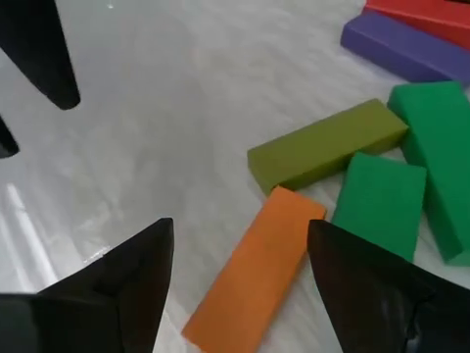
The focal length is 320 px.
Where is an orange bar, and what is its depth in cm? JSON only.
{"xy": [227, 325], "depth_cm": 11.2}
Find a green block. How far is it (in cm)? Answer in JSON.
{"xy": [308, 155], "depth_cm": 14.7}
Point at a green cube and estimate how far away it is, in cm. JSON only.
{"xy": [380, 200], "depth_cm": 12.9}
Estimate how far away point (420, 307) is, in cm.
5.6
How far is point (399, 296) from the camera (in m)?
0.061
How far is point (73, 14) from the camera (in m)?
0.299
